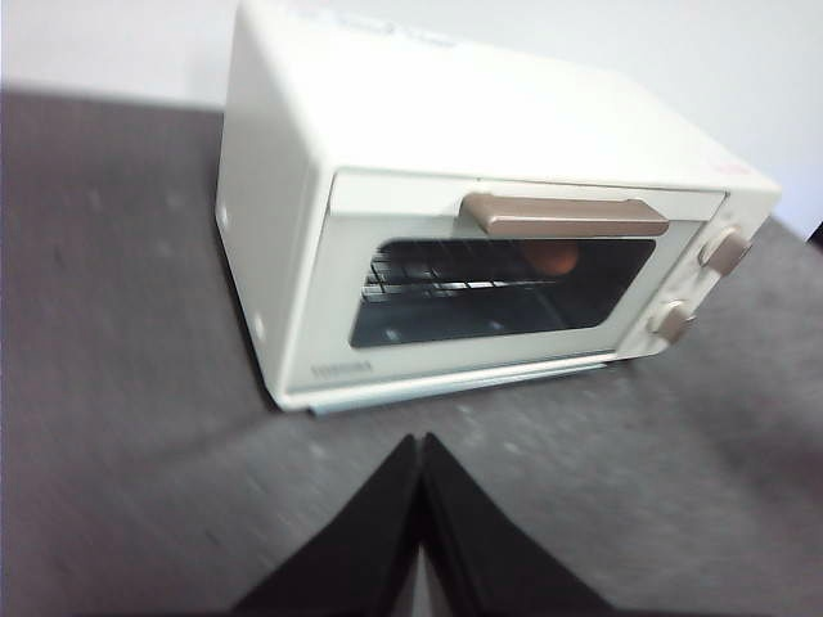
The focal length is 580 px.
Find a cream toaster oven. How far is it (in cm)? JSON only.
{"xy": [450, 215], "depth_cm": 31.8}
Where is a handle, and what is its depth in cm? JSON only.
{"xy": [516, 217], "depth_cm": 30.2}
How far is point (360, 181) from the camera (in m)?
0.28
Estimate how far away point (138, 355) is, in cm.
40.8
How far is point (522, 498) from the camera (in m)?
0.41
